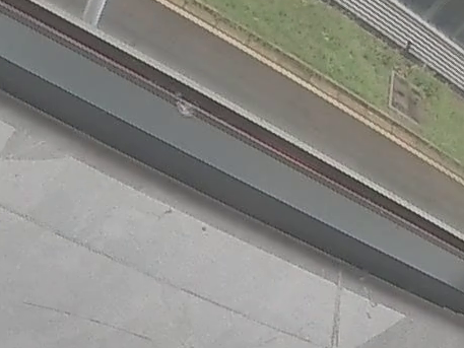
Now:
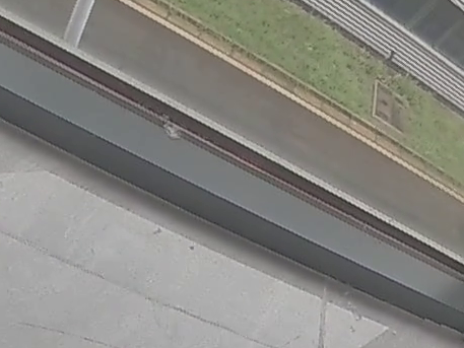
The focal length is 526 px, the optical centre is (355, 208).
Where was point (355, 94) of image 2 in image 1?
[374, 72]
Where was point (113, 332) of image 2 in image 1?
[120, 313]
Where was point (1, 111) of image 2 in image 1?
[10, 87]
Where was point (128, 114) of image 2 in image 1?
[140, 91]
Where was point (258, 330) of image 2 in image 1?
[271, 314]
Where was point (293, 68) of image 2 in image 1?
[310, 44]
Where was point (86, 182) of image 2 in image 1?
[96, 160]
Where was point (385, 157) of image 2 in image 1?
[404, 139]
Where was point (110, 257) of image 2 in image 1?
[119, 236]
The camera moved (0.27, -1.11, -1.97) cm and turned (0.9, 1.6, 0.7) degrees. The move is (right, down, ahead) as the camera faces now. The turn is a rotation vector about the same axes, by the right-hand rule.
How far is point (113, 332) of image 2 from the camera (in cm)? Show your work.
In image 1: (120, 313)
Lens distortion: too large to triangulate
Depth by eye: about 47.1 cm
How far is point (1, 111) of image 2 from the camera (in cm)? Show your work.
In image 1: (10, 87)
Lens distortion: too large to triangulate
Depth by eye: about 49.8 cm
